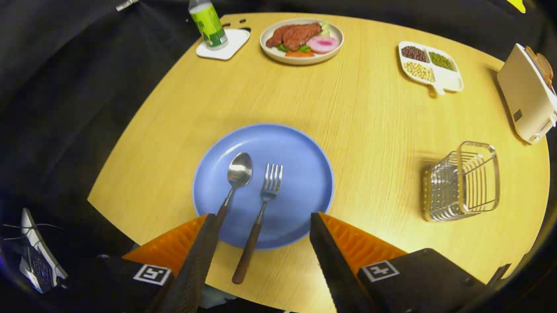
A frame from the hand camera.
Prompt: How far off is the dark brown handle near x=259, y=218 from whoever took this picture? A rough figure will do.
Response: The dark brown handle near x=259, y=218 sits about 30 centimeters away.

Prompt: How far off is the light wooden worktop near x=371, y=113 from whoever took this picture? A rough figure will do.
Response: The light wooden worktop near x=371, y=113 sits about 36 centimeters away.

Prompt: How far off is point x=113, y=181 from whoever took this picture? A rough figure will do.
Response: Point x=113, y=181 sits about 38 centimeters away.

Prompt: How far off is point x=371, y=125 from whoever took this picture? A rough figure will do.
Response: Point x=371, y=125 sits about 35 centimeters away.

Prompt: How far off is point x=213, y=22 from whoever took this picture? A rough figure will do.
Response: Point x=213, y=22 sits about 44 centimeters away.

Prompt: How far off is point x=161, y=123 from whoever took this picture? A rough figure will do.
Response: Point x=161, y=123 sits about 43 centimeters away.

